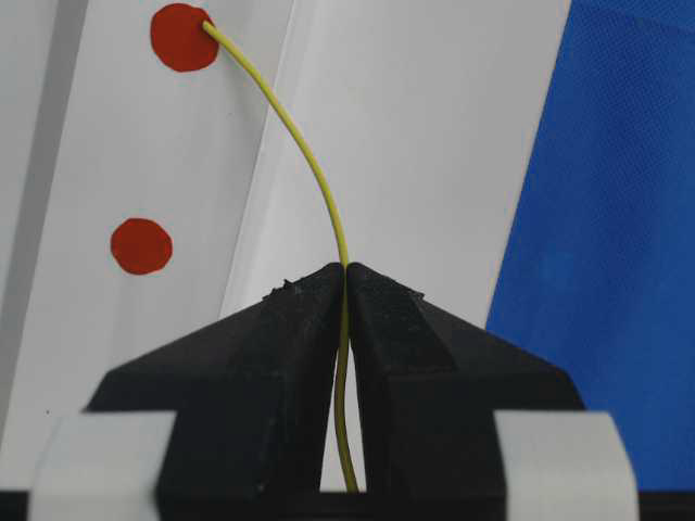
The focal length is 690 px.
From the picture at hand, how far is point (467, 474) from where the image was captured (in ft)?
0.211

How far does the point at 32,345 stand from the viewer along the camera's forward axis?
0.661ft

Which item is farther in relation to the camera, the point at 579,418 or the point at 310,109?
the point at 310,109

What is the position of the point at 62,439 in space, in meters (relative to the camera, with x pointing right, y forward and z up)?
(-0.027, 0.068, -0.018)

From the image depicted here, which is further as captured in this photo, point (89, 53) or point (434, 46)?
point (434, 46)

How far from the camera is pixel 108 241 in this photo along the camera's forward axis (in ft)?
0.651

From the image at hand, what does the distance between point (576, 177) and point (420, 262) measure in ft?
0.203

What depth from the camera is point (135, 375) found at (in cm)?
7.7

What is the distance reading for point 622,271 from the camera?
239 millimetres

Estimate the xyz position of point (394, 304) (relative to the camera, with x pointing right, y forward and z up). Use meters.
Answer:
(0.010, 0.120, -0.008)

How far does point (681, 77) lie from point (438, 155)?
88mm

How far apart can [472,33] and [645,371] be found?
133 mm

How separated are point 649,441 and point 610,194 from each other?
3.57 inches

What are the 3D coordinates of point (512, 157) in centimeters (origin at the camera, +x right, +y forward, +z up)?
(5.7, 22.2, 3.1)

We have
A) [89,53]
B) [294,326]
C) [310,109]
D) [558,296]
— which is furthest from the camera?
[558,296]

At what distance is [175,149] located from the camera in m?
0.197

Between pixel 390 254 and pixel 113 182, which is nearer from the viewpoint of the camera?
pixel 113 182

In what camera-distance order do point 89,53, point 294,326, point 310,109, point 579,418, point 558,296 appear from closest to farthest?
point 579,418, point 294,326, point 89,53, point 310,109, point 558,296

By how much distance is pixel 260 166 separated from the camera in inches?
8.00

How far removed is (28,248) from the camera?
21.3cm

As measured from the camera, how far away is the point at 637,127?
232 mm

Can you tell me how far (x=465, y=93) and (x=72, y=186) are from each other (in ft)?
0.399
